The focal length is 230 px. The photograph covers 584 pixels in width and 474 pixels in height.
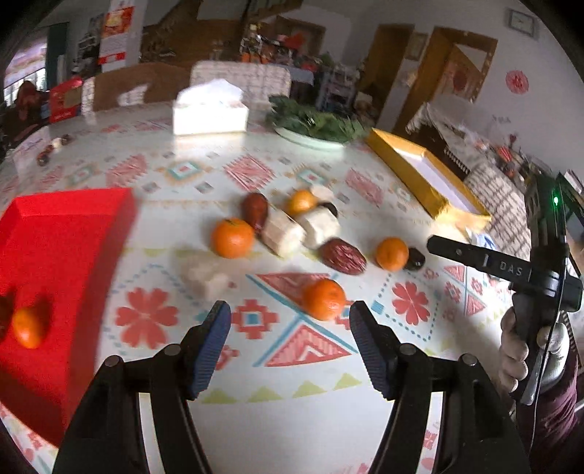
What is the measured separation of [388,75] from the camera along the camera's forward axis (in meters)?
2.328

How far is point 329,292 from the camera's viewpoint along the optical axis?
16.0 cm

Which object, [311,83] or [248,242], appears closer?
[248,242]

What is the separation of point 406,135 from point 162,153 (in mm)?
1968

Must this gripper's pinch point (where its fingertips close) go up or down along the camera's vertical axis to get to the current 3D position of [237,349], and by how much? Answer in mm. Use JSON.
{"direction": "down", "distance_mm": 38}

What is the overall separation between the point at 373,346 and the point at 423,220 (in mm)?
323

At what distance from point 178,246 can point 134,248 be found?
0.045m

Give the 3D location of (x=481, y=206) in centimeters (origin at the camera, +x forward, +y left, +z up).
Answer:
(40.0, -47.1, 9.8)

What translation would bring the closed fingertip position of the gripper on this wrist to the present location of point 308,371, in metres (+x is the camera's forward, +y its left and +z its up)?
(0.012, -0.013, -0.055)

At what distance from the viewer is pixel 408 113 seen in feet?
6.938

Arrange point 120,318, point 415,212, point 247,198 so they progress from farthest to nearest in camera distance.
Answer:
point 415,212, point 247,198, point 120,318

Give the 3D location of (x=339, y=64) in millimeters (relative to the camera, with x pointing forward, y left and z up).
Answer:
(2788, -826, 3041)

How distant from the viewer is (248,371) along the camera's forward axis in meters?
0.134

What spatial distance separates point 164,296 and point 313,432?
14.9 centimetres

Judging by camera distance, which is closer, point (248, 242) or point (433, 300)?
point (248, 242)

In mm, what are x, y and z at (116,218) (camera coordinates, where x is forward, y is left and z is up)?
(149, 149, 24)

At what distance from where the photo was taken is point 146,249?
17.6cm

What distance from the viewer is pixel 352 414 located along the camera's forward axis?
124mm

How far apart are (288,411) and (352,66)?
433.8cm

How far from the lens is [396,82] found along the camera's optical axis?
2.162 meters

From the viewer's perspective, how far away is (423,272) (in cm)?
24.1

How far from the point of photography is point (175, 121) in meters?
0.307

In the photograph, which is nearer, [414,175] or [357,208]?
[357,208]

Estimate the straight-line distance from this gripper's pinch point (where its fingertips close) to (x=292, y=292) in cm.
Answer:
5.5

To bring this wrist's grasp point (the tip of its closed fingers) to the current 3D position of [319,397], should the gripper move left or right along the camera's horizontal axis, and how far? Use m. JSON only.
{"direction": "right", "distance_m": 0.020}

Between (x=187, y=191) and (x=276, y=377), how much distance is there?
217mm

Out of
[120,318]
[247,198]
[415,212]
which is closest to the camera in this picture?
[120,318]
